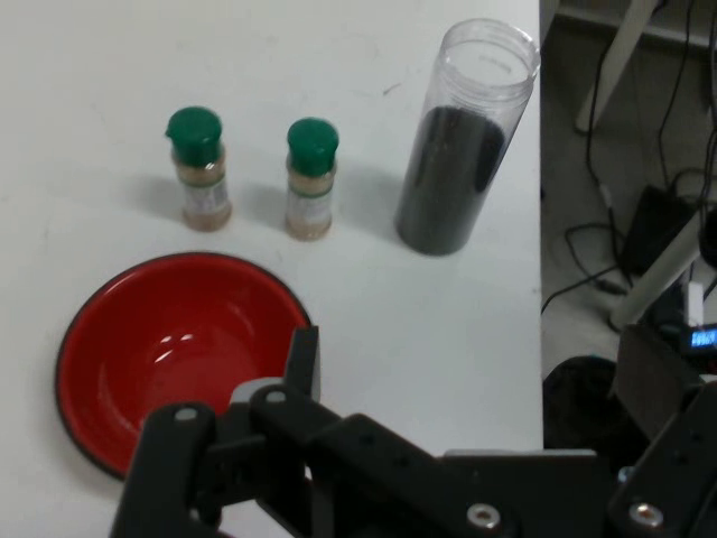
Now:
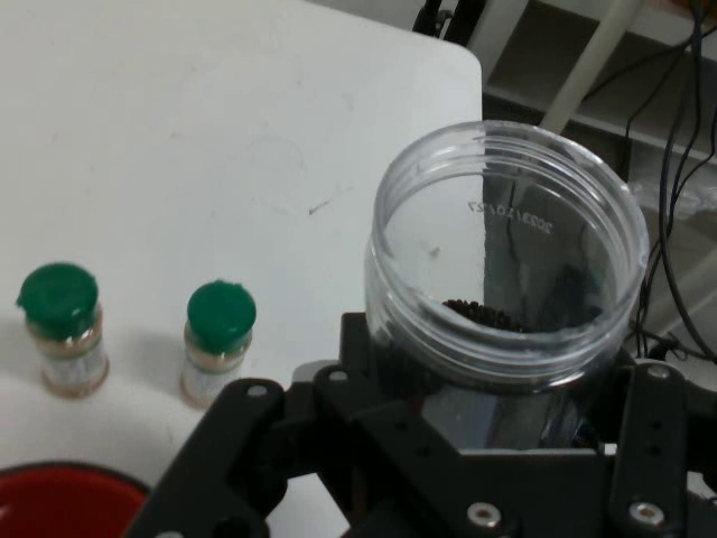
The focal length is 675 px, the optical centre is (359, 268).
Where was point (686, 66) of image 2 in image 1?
out of view
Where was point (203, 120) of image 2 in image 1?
[292, 27]
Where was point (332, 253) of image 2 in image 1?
[404, 124]
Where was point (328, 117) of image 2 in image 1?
[398, 17]
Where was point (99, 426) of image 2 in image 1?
[227, 250]
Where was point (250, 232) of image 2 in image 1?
[335, 111]
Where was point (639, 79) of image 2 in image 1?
out of view
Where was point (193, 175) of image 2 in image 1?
[286, 69]
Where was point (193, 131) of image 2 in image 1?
[284, 36]
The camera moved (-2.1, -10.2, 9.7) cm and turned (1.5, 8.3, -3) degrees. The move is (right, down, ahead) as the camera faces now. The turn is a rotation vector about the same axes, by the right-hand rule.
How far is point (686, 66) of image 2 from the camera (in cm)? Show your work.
Same point in image 1: out of view, so can't triangulate
Estimated depth: about 132.1 cm
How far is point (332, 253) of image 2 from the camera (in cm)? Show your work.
Same point in image 1: (404, 124)
Lens distortion: small
Without the rotation = (404, 124) rotated by (-1.5, -8.3, 3) degrees = (313, 142)
Shift in y = 142 - 253 = -111 px
Pixels from centre = 142 - 268 = -126 px
Depth = (focal length * move down - pixels from centre * move ahead) / shift = (675 * (-10.2) - (-126) * 9.7) / (-111) = (-6885 - (-1222.2)) / (-111) = -5662.8 / (-111) = 51.0 cm
